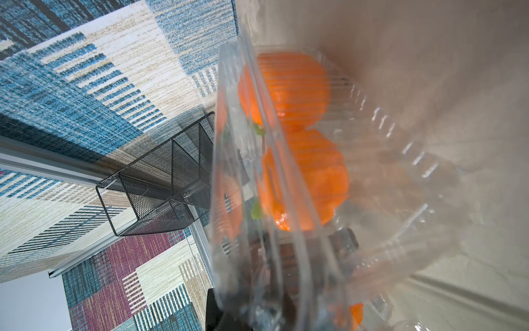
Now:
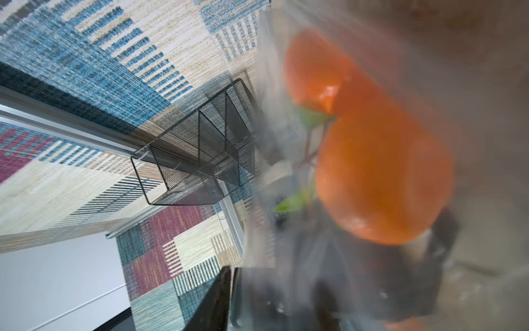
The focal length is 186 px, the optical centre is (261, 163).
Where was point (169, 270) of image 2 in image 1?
[130, 306]
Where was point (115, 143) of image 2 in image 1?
[76, 173]
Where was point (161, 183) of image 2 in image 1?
[125, 209]
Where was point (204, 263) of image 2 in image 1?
[171, 294]
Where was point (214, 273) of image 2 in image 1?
[182, 303]
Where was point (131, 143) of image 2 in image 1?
[95, 171]
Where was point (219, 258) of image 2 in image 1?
[187, 285]
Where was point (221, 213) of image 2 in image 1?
[191, 237]
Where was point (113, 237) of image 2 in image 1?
[58, 276]
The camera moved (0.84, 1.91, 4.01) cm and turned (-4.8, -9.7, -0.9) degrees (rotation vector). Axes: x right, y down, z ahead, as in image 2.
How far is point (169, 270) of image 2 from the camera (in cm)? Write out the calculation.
In image 1: (130, 306)
Lens distortion: small, but non-square pixels can throw off triangulation
Depth by eye ≈ 79.9 cm
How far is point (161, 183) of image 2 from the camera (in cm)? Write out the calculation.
In image 1: (125, 209)
Lens distortion: small
With the camera's turn undone = (125, 209) rotated by (4.8, 9.7, 0.9) degrees = (169, 187)
Disparity in x = 169 - 161 = 8 px, too small to triangulate
Depth by eye ≈ 69.4 cm
